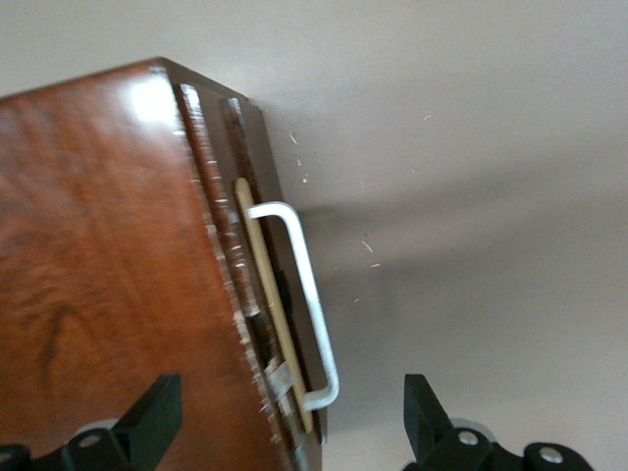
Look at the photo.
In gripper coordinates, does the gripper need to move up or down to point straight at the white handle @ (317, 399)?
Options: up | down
down
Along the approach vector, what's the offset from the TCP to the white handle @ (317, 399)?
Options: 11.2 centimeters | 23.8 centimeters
11.2 centimeters
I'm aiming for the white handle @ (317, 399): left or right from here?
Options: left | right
right
